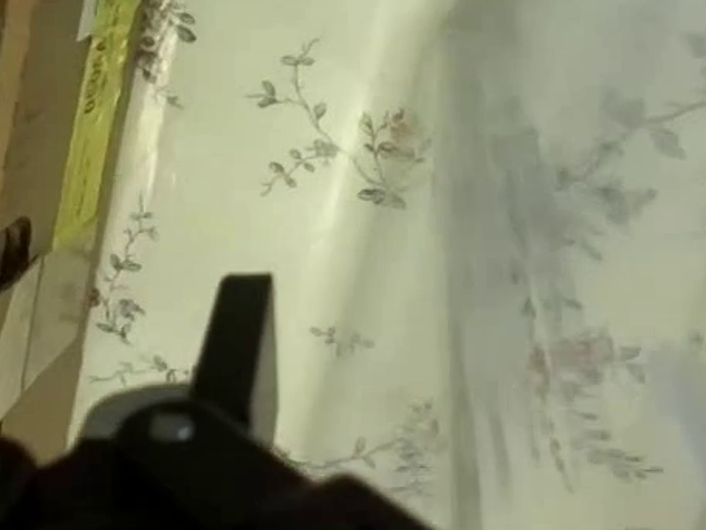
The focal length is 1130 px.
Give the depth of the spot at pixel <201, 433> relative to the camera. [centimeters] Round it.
about 12 cm
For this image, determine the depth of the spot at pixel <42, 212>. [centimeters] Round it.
about 34 cm
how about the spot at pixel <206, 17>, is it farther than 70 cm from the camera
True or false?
false
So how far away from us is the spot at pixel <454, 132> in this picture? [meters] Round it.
about 0.38 m
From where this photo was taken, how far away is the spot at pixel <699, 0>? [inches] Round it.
about 14 in
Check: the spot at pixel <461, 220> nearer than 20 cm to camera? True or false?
false
